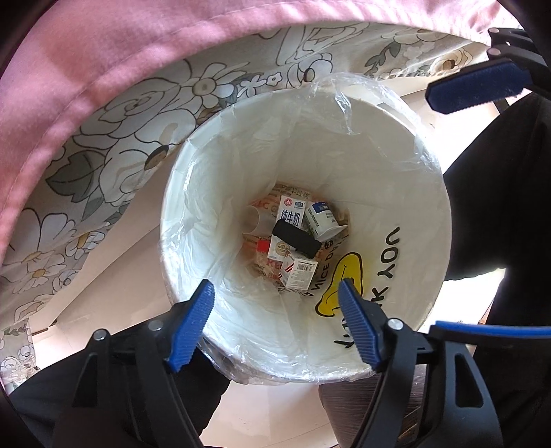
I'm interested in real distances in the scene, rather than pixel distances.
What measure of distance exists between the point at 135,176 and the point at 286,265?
278 mm

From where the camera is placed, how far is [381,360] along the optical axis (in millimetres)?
58

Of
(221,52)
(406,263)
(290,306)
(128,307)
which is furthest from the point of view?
(128,307)

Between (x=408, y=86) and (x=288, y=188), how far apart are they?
435 millimetres

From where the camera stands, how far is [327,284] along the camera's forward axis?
32.6cm

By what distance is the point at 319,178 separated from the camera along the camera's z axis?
327 mm

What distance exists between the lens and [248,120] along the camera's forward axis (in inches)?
6.40

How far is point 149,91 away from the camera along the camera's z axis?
72mm

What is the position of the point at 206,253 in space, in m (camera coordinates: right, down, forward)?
(-0.069, 0.023, 0.196)

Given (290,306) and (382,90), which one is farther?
(290,306)

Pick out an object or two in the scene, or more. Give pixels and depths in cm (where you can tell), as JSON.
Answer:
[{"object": "plastic liner", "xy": [331, 97], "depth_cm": 14.0}, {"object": "white bin", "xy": [430, 193]}, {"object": "black roll", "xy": [296, 238], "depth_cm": 36.4}]

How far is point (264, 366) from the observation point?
5.34 inches

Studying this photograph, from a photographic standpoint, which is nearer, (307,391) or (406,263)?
(406,263)

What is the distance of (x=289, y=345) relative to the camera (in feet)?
0.584

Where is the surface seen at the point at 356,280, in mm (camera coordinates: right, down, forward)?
(105, 69, 263)

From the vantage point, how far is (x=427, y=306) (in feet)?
0.464

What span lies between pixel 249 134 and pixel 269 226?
0.211m

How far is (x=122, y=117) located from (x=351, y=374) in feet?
0.779
